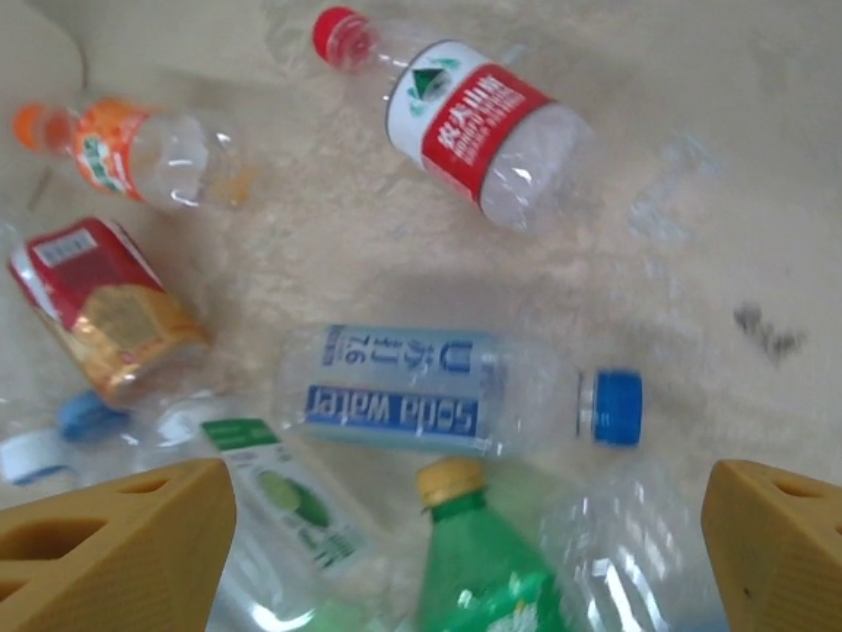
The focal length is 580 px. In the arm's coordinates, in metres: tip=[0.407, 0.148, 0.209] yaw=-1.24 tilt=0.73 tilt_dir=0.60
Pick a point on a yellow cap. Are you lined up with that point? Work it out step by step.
Yellow cap: pixel (453, 478)
Going straight down, the gripper lands at: (553, 444)
Gap right in the image ≈ -0.044 m
Gap up in the image ≈ -0.014 m
Image right, in the arm's axes = (cos(yaw), sin(yaw)) = (cos(-1.24), sin(-1.24)) = (0.325, -0.946)
Image up, in the arm's axes = (-sin(yaw), cos(yaw)) = (0.946, 0.325)
Move = gap right × image right + gap up × image up = -0.044 × (0.325, -0.946) + (-0.014) × (0.946, 0.325) = (-0.028, 0.037) m
Target = tip + move = (0.407, 0.148) + (-0.028, 0.037) = (0.379, 0.185) m
Distance to move = √((-0.028)² + 0.037²) = 0.046 m
Lined up (within 0.02 m)? 0.046 ≥ 0.02, so no
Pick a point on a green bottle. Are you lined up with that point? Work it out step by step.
Green bottle: pixel (488, 581)
Going straight down, the gripper lands at: (553, 444)
Gap right in the image ≈ -0.027 m
Gap up in the image ≈ -0.053 m
Image right, in the arm's axes = (cos(yaw), sin(yaw)) = (cos(-1.24), sin(-1.24)) = (0.325, -0.946)
Image up, in the arm's axes = (-sin(yaw), cos(yaw)) = (0.946, 0.325)
Move = gap right × image right + gap up × image up = -0.027 × (0.325, -0.946) + (-0.053) × (0.946, 0.325) = (-0.059, 0.008) m
Target = tip + move = (0.407, 0.148) + (-0.059, 0.008) = (0.348, 0.156) m
Distance to move = √((-0.059)² + 0.008²) = 0.060 m
Lined up (within 0.02 m)? 0.060 ≥ 0.02, so no
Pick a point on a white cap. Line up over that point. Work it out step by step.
White cap: pixel (34, 456)
Going straight down, the gripper lands at: (553, 444)
Gap right in the image ≈ -0.277 m
Gap up in the image ≈ -0.012 m
Image right, in the arm's axes = (cos(yaw), sin(yaw)) = (cos(-1.24), sin(-1.24)) = (0.325, -0.946)
Image up, in the arm's axes = (-sin(yaw), cos(yaw)) = (0.946, 0.325)
Move = gap right × image right + gap up × image up = -0.277 × (0.325, -0.946) + (-0.012) × (0.946, 0.325) = (-0.101, 0.258) m
Target = tip + move = (0.407, 0.148) + (-0.101, 0.258) = (0.306, 0.406) m
Distance to move = √((-0.101)² + 0.258²) = 0.277 m
Lined up already (within 0.02 m)? 0.277 ≥ 0.02, so no
